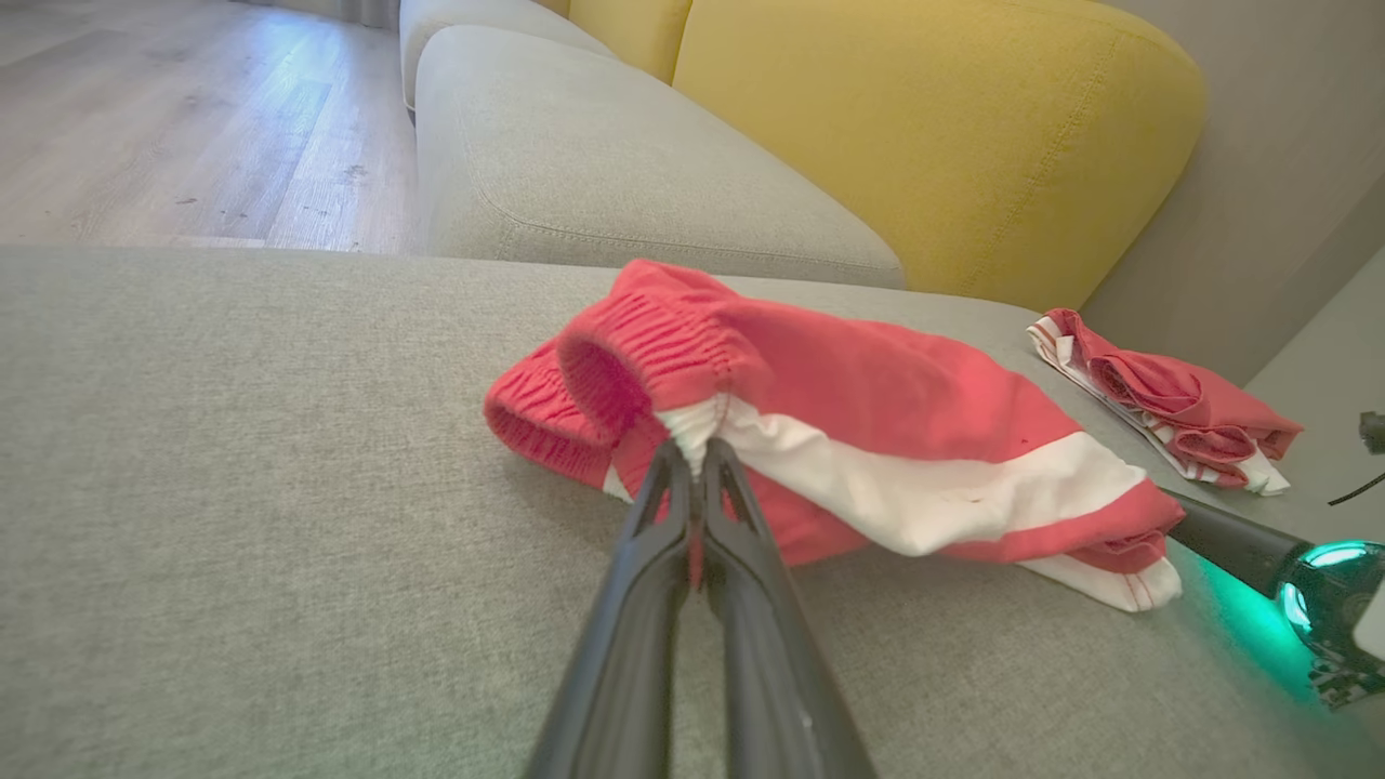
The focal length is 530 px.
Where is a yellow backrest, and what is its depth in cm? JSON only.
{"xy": [988, 120], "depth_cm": 64.5}
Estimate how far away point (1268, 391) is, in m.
0.789
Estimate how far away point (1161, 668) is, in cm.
19.3
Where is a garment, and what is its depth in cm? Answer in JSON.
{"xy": [1214, 428], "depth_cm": 31.7}
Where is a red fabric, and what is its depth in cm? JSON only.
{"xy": [988, 418], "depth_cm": 20.3}
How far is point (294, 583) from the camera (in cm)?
13.0
